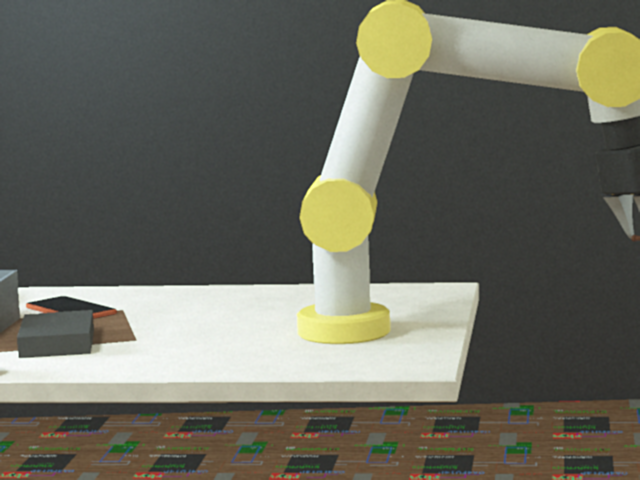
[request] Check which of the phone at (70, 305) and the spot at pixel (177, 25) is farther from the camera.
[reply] The spot at pixel (177, 25) is further.
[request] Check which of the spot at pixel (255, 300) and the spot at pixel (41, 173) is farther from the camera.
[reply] The spot at pixel (41, 173) is further.
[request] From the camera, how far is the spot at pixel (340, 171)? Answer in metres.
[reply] Its depth is about 2.42 metres.
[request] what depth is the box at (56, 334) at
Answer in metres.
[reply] Somewhere near 2.43 metres.
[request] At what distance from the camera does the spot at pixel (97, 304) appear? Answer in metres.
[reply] Roughly 2.72 metres.
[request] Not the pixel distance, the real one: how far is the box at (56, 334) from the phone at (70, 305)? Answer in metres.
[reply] The distance is about 0.29 metres.
